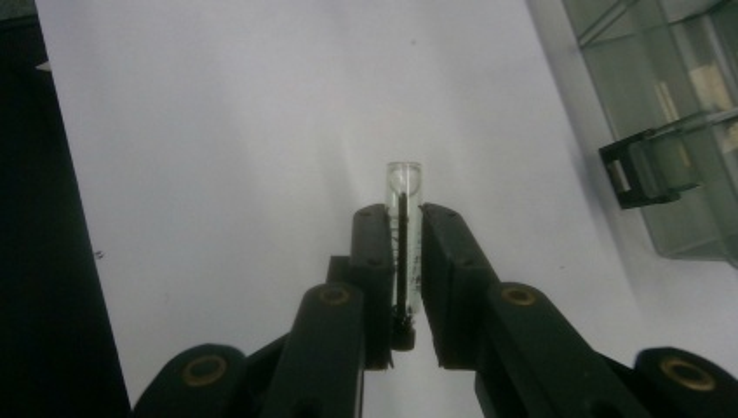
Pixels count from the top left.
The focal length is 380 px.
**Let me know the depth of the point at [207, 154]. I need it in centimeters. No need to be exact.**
15 centimeters.

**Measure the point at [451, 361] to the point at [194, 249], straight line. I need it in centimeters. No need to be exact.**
11 centimeters.

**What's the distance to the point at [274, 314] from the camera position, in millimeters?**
147 millimeters.

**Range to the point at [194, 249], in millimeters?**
147 millimeters.

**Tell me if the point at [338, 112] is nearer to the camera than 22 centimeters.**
Yes.

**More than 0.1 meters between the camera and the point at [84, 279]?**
Yes.

